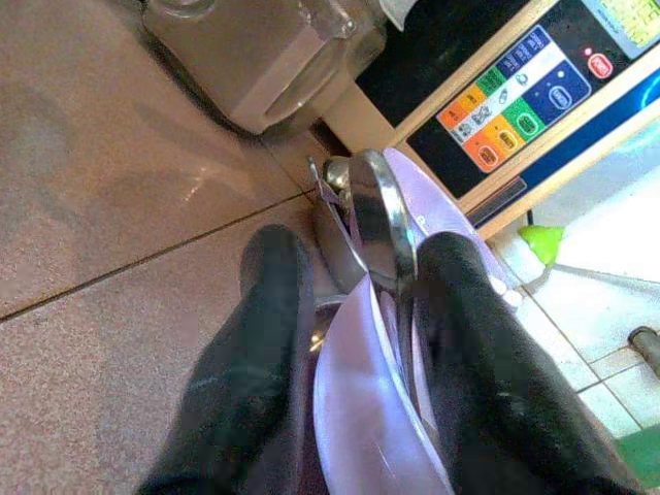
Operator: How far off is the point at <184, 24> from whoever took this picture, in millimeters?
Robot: Looks like 245 millimeters.
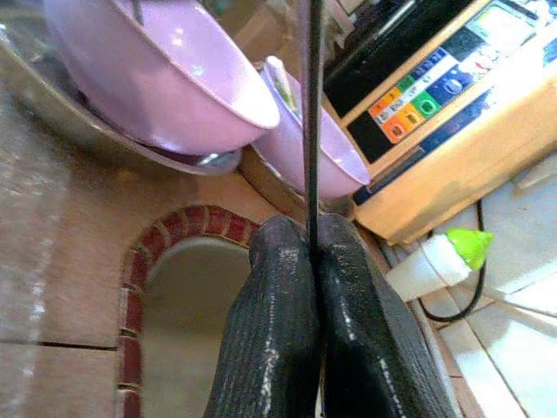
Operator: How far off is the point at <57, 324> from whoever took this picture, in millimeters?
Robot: Looks like 114 millimeters.
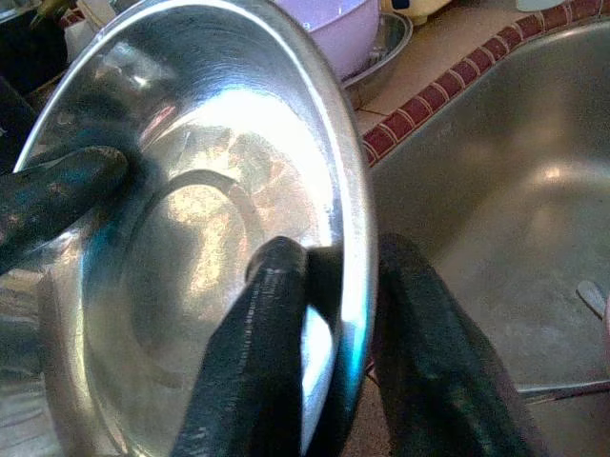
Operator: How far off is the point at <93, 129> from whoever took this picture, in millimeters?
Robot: Looks like 155 millimeters.
